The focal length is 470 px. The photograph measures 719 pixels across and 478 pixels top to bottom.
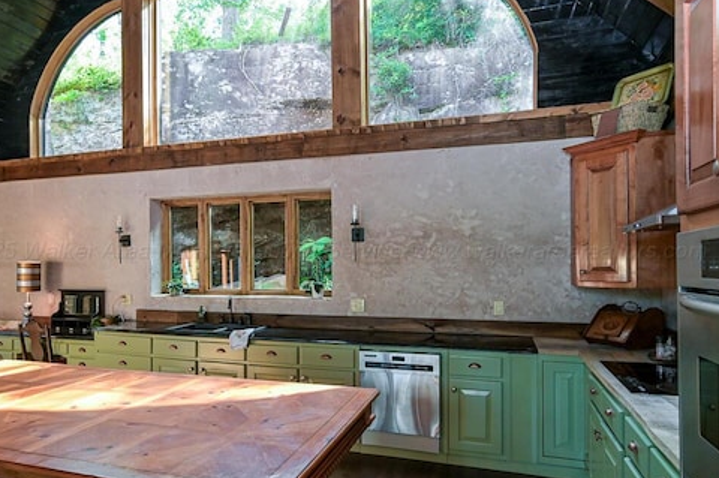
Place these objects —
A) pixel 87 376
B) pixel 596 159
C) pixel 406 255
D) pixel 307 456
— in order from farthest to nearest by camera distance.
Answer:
pixel 406 255, pixel 596 159, pixel 87 376, pixel 307 456

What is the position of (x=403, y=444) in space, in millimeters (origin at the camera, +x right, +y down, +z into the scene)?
(306, 1461, 3351)

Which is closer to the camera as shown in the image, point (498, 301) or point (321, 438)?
point (321, 438)

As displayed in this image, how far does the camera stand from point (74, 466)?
1.20 m

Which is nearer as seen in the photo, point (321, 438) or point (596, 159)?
point (321, 438)

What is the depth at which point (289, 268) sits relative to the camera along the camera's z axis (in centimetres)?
437

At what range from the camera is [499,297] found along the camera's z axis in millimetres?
3774

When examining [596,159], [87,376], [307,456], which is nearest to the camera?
[307,456]

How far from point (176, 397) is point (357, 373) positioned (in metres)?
1.75

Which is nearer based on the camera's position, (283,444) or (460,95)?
(283,444)

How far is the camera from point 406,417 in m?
3.30

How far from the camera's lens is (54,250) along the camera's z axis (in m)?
4.88

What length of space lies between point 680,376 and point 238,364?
3152 millimetres

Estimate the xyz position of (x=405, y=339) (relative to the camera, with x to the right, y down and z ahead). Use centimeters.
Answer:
(34, 77, 361)

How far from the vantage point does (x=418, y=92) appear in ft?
13.5

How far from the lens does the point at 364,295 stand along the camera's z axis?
13.3 feet

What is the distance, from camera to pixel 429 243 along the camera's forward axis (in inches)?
155

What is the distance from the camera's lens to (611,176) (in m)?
3.15

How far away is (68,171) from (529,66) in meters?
4.59

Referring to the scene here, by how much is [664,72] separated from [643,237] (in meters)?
1.07

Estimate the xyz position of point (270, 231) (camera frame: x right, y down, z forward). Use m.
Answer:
(-0.87, -0.07, 4.50)

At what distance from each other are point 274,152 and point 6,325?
357cm

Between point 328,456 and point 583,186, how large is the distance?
272 cm
